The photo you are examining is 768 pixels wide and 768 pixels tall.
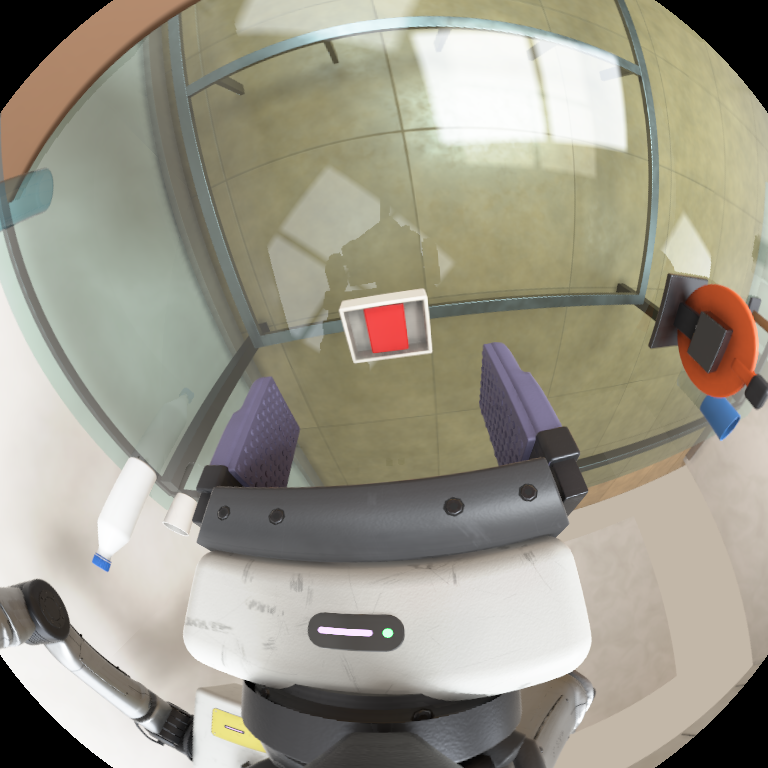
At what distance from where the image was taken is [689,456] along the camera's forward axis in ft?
6.07

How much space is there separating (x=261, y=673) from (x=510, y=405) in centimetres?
10.2

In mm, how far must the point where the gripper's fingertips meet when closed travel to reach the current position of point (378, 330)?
80

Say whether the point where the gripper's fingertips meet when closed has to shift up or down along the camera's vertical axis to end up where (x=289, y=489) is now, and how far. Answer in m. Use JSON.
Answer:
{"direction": "down", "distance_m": 0.024}

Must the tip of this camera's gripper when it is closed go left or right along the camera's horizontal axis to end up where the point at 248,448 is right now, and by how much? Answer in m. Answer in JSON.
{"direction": "left", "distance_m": 0.049}

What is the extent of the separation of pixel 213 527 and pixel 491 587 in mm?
70

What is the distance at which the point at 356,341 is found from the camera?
0.21 meters

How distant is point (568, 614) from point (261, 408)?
0.397 feet

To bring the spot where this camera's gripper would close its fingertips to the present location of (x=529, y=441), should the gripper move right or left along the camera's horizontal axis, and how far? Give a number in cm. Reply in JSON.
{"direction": "right", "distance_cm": 4.5}

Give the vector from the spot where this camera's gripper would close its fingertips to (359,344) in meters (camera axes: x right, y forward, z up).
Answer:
(-0.017, 0.086, 0.034)

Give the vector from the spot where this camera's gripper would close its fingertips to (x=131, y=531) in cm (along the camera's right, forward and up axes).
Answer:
(-40.9, 15.3, -23.6)

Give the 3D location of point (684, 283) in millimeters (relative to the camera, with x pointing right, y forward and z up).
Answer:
(300, 154, 100)

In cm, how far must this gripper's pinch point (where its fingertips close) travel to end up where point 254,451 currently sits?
6.2

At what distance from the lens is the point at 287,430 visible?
0.430 ft

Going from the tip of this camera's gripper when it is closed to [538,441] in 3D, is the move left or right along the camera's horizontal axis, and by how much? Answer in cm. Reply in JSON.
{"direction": "right", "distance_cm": 4.7}

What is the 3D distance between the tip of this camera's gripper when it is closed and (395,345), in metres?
0.08

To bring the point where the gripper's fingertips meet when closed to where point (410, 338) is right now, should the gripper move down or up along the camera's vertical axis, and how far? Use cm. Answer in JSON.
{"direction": "up", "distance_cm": 3.8}

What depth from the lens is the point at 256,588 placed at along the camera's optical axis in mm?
47

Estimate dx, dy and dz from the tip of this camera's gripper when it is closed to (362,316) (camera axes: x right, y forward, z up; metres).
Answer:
(-0.014, 0.070, 0.053)

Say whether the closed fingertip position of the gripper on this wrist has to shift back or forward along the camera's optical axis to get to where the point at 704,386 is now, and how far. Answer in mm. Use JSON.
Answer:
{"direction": "forward", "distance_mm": 20}
